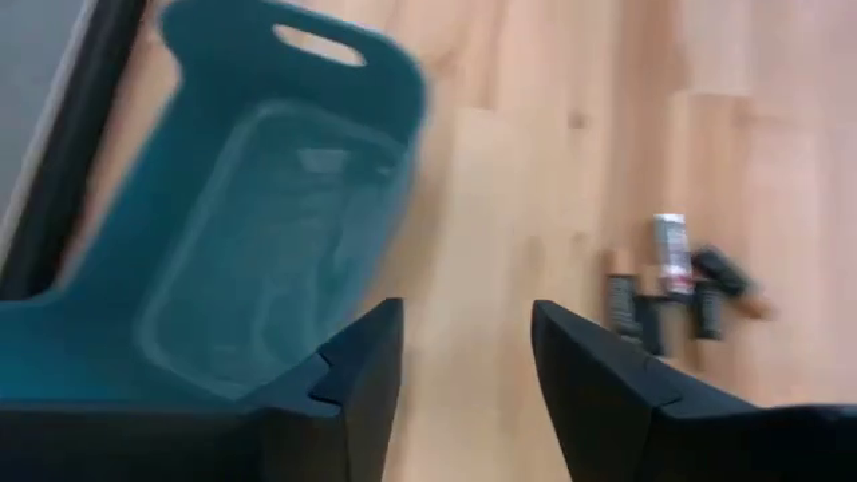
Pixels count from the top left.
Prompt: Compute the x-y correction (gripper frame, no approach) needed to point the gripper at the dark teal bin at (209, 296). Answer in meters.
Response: left 0.139 m and down 0.058 m

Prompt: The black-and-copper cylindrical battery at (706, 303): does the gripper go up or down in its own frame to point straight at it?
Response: down

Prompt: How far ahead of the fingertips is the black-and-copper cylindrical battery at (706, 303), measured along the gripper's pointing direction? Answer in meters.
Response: 0.107 m

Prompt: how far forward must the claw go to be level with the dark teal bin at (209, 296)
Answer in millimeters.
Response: 127 mm

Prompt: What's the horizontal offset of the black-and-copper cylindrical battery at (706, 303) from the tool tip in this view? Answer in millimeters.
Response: right 134 mm

